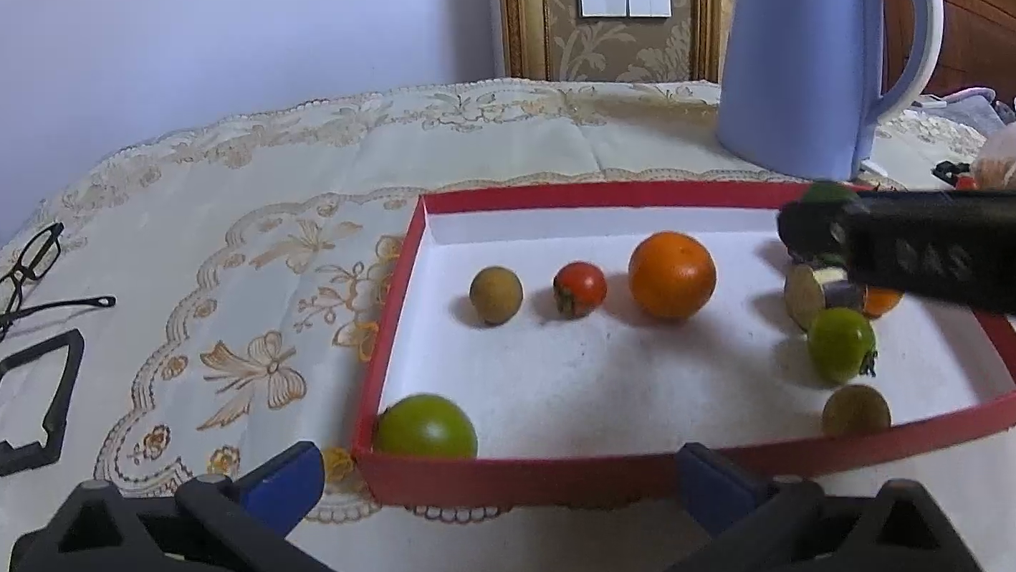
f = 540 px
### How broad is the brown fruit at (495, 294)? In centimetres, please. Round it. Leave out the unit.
3

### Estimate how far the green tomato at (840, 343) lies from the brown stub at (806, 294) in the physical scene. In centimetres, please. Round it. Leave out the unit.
4

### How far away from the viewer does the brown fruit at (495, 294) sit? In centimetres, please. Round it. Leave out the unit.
25

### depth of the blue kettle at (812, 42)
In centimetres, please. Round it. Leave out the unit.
32

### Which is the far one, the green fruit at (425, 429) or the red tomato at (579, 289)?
red tomato

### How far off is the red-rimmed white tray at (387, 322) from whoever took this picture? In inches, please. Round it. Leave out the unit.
9

